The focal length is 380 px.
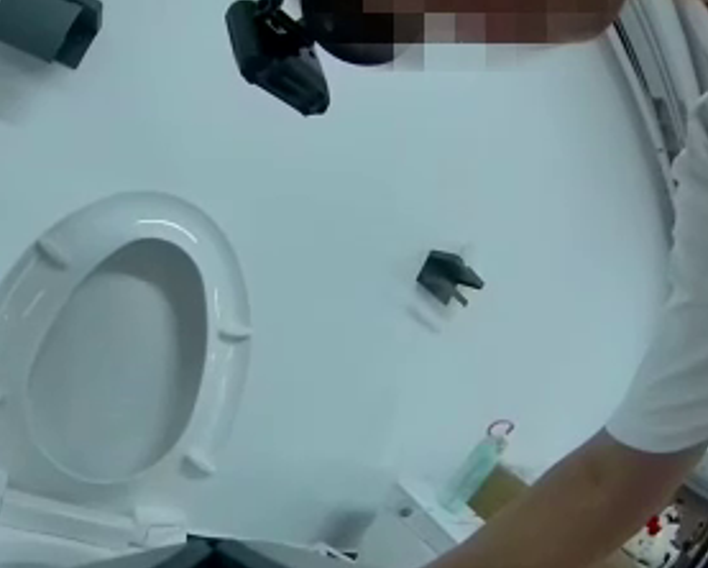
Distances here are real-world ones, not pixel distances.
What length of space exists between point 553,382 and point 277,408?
1.482 metres

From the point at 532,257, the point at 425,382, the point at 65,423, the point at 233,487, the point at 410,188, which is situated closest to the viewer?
the point at 65,423

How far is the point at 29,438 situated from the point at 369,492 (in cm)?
118.0

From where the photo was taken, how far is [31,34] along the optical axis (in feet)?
1.474

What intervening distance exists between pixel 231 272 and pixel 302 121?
0.498 metres

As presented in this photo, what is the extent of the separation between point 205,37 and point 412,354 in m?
0.998

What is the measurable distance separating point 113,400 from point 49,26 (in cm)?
62.7

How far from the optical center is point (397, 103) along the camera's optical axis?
1018 millimetres

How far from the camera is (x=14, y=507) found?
0.266 m

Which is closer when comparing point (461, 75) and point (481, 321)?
point (461, 75)

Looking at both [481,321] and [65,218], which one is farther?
[481,321]

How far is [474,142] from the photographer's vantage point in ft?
3.972

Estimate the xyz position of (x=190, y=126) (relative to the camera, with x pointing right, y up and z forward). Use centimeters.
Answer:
(-30.5, 33.0, 72.2)

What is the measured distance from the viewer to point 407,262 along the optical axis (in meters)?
1.139

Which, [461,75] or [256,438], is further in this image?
[461,75]

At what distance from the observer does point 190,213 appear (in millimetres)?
488

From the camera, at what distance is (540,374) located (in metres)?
1.771

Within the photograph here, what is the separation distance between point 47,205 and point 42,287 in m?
0.363

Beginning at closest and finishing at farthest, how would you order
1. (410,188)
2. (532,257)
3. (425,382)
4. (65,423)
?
(65,423) → (410,188) → (425,382) → (532,257)

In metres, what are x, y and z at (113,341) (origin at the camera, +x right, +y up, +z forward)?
(-0.302, -0.067, 0.424)

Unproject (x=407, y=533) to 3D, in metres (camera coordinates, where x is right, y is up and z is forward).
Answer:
(0.192, -0.672, 0.984)

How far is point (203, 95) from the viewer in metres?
0.727

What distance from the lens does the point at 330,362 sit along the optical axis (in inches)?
40.88
